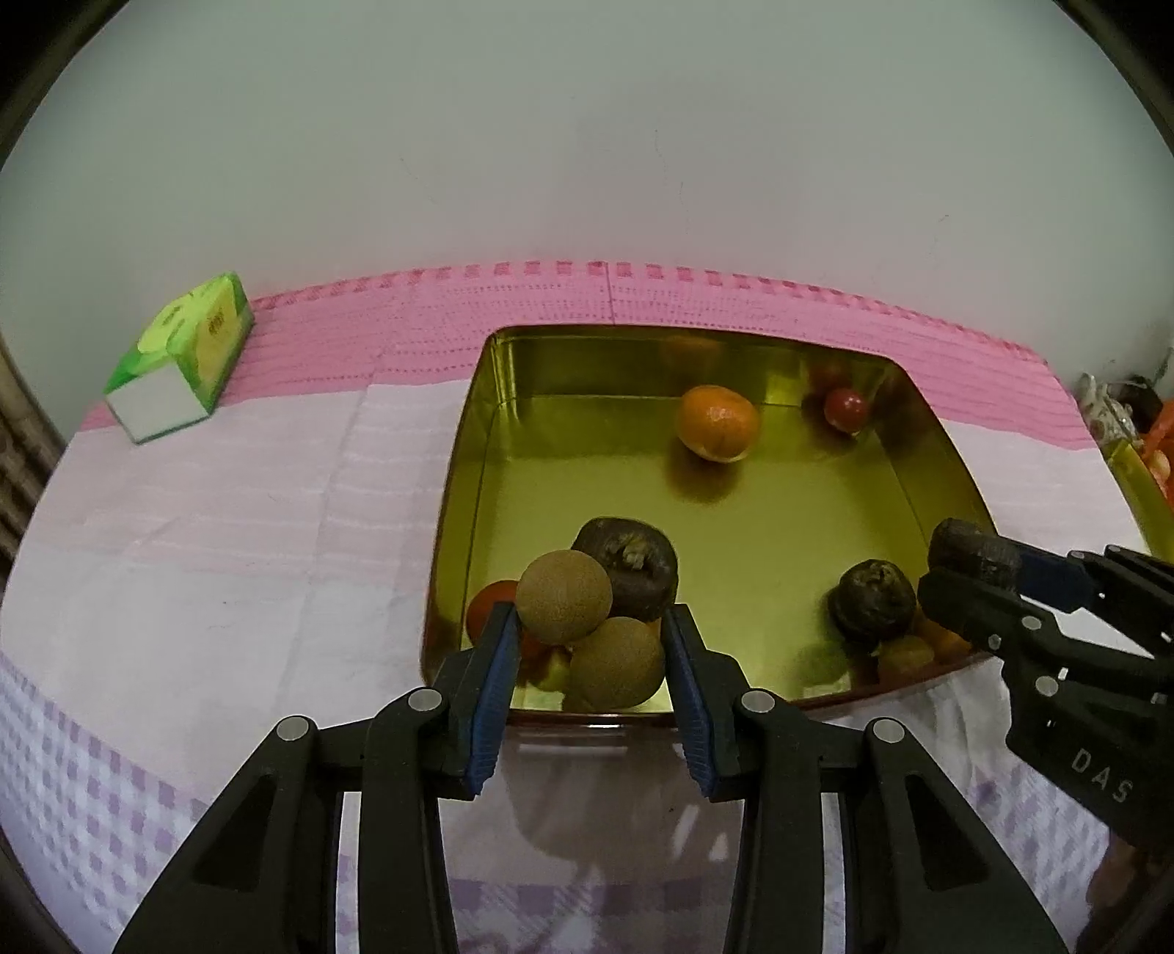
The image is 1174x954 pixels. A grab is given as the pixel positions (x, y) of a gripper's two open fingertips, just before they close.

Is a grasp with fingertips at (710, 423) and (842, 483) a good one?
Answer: No

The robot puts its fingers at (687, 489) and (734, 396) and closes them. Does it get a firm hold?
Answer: No

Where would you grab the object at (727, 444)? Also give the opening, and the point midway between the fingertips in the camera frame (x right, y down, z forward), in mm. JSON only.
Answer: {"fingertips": [[652, 421], [771, 460]], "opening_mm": 64, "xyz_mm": [62, -30, 222]}

